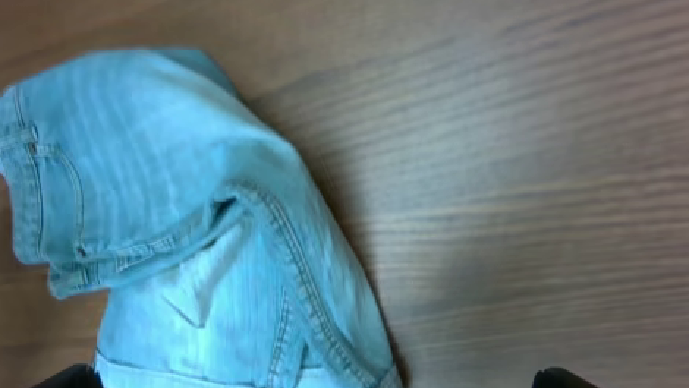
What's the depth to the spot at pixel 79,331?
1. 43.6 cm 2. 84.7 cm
1
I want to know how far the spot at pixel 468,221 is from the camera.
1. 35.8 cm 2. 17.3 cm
1
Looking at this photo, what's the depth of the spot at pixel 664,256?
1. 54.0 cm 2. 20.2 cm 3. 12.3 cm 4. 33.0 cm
4
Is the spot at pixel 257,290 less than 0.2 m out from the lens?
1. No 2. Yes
1
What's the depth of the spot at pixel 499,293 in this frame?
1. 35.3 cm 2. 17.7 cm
1
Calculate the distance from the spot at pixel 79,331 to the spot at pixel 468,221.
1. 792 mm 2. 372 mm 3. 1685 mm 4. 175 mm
2
